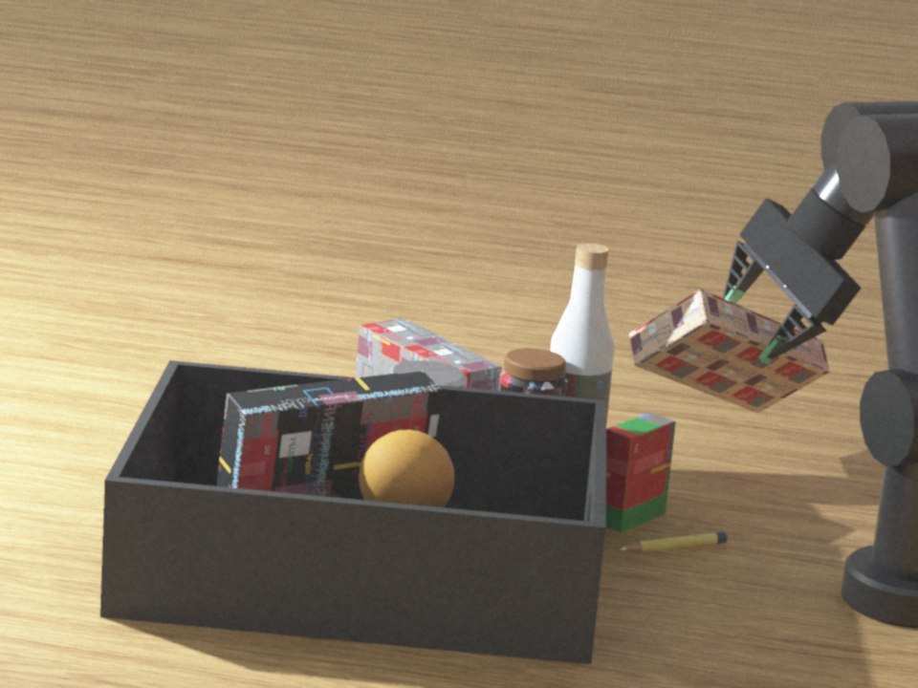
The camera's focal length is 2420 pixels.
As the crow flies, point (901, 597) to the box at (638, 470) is 28 cm.
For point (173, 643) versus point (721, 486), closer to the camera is point (173, 643).
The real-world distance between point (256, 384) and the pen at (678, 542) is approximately 41 cm.
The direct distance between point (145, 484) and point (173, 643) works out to 13 cm.
